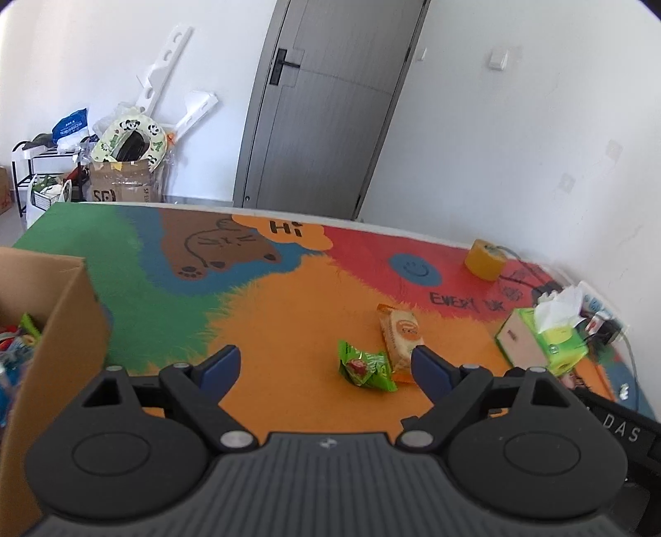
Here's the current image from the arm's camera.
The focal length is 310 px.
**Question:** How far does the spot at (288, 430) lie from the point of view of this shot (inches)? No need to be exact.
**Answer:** 9

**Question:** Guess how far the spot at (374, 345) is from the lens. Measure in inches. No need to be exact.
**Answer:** 13

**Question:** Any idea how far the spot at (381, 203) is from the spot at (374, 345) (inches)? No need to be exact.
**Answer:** 63

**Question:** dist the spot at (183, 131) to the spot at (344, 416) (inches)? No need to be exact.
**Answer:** 66

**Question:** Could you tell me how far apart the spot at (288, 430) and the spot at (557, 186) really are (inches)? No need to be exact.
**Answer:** 38

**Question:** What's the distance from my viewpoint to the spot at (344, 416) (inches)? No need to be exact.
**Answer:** 10

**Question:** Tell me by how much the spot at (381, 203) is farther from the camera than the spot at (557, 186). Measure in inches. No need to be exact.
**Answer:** 44

